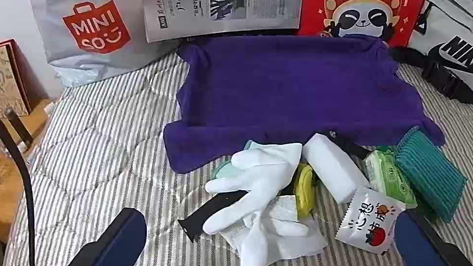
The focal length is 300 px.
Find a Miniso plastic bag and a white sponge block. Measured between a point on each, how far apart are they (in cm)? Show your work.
Miniso plastic bag: pixel (82, 7), depth ≈ 32.4 cm
White sponge block: pixel (332, 167), depth ≈ 32.0 cm
Offset in the image plane ≈ 38.6 cm
Depth offset = 32.4 - 32.0 = 0.4 cm
Straight-line distance = √(offset in the image plane² + depth offset²) = √(38.6² + 0.4²) = 38.6 cm
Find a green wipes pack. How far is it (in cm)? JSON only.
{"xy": [387, 179], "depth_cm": 31.5}
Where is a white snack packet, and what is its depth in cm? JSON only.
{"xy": [368, 221], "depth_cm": 29.5}
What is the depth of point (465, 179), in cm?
35.4
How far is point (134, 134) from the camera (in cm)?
38.8
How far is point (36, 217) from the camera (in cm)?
28.3
